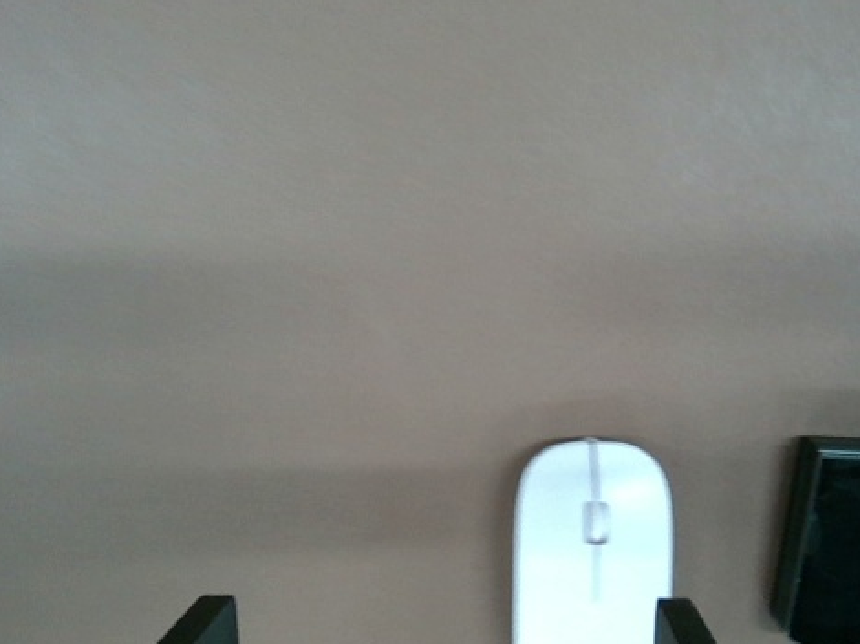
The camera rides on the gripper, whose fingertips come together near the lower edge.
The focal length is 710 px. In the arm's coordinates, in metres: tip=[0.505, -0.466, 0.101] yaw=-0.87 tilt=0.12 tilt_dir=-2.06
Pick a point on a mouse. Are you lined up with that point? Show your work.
Mouse: pixel (591, 516)
Spot straight below the gripper: (451, 480)
Offset right in the picture: about 0.050 m
Offset up in the picture: about -0.006 m
Picture right, in the arm's axes = (cos(yaw), sin(yaw)) = (cos(-0.87), sin(-0.87)) = (0.645, -0.764)
Picture up, in the arm's axes = (-sin(yaw), cos(yaw)) = (0.764, 0.645)
Move = offset right * picture right + offset up * picture up = 0.050 * (0.645, -0.764) + (-0.006) * (0.764, 0.645) = (0.028, -0.042) m
New position = tip + move = (0.505, -0.466) + (0.028, -0.042) = (0.533, -0.508) m
Distance to move = sqrt(0.028^2 + (-0.042)^2) = 0.050 m
Lined up (within 0.02 m)? 0.050 >= 0.02, so no
